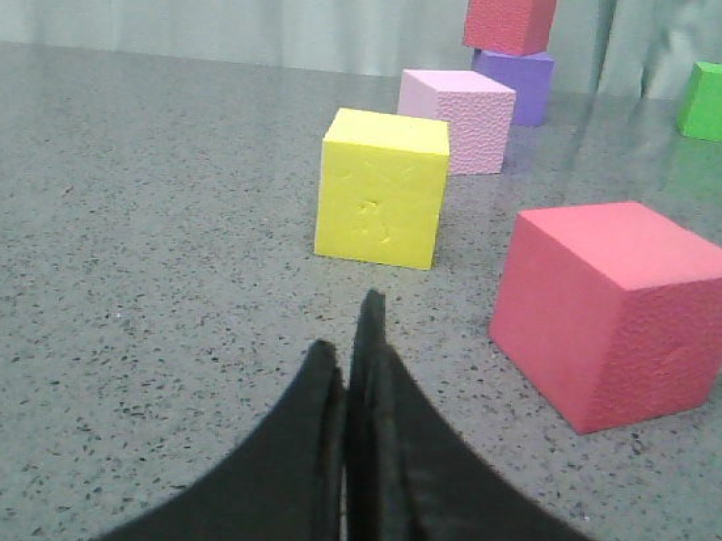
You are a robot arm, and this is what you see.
Question: Which is farther from the spot the photo was taken from, the spot at pixel (457,83) or the spot at pixel (524,130)?
Answer: Looks like the spot at pixel (524,130).

Question: Please identify which of the spot at pixel (267,354) and the spot at pixel (404,265) is nearest the camera.
Answer: The spot at pixel (267,354) is nearer the lens.

Question: Is it the case that the spot at pixel (392,469) lies farther from the camera than the spot at pixel (532,248)? Yes or no?
Answer: no

Question: camera to the spot at pixel (392,333) distance pls
I need it in cm. A rough figure will do.
Answer: Its depth is about 27 cm.

